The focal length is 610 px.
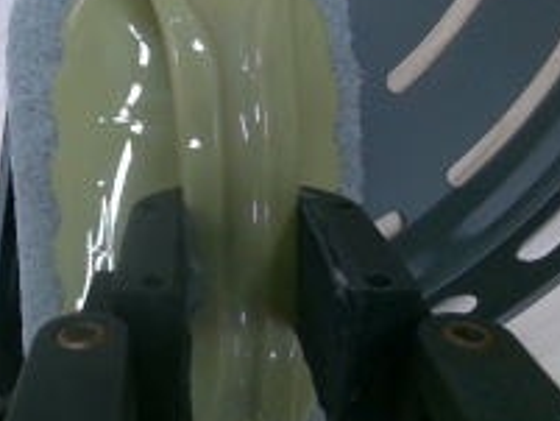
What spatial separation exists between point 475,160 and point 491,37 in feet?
0.14

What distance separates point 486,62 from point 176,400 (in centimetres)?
18.6

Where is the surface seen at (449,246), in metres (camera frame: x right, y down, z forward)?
(0.060, 0.013, 0.230)

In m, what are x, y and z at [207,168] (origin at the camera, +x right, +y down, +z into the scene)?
(-0.012, -0.007, 0.096)

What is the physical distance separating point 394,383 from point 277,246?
30 millimetres

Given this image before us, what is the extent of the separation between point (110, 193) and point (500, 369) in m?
0.07

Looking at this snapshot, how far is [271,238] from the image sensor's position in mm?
102

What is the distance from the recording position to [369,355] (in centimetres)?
8.0

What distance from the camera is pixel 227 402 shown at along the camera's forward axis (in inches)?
4.16

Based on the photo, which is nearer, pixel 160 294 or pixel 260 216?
pixel 160 294

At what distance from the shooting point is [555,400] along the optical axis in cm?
6.6

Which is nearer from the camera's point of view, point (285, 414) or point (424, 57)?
point (285, 414)

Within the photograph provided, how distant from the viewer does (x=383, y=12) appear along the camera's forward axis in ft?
0.70

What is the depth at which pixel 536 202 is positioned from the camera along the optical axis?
0.770 feet

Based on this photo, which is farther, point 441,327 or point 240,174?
point 240,174

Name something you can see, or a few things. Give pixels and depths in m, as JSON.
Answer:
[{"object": "sponge", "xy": [179, 76], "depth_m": 0.094}]

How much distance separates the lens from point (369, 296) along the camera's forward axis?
0.08 metres

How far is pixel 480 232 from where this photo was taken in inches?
9.12
